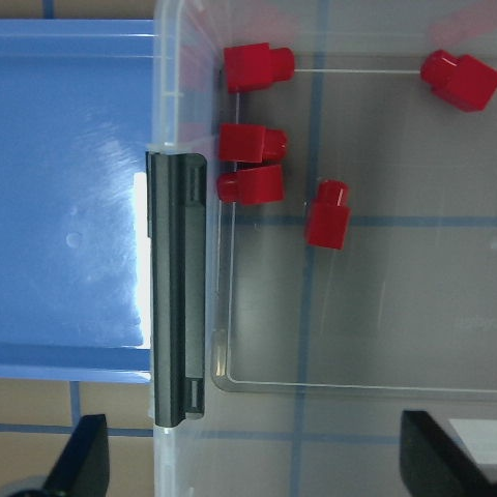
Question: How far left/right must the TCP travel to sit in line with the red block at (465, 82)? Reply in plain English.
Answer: From here, 187 mm right.

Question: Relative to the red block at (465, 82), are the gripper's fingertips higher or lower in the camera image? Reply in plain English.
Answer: The gripper's fingertips are lower in the camera image.

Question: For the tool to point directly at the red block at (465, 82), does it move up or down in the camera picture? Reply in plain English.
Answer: Direction: up.

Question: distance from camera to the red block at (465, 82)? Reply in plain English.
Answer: About 383 mm from the camera.

